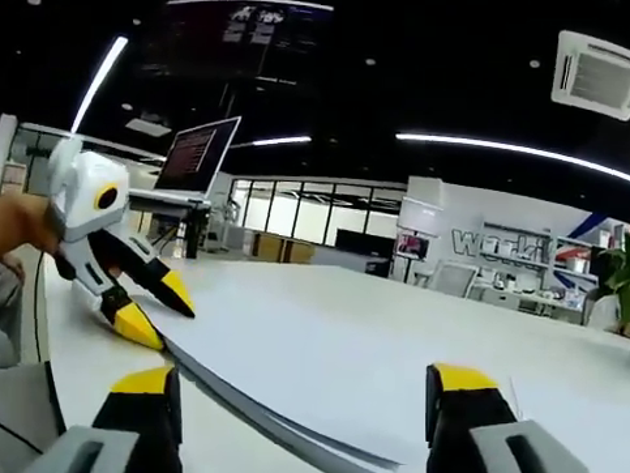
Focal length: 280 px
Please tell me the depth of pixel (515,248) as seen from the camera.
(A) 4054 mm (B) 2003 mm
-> (A)
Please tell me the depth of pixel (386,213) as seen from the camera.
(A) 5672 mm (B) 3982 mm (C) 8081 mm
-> (A)
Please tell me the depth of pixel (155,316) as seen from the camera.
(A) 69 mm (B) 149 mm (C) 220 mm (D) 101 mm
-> (C)
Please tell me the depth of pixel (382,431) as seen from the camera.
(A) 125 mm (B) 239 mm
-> (A)
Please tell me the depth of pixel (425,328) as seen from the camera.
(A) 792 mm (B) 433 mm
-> (B)
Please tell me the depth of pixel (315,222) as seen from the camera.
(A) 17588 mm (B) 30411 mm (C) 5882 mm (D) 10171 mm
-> (C)
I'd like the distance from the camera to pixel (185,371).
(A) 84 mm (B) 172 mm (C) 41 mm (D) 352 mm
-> (B)
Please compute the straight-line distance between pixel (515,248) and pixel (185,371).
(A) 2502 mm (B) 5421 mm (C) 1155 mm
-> (B)
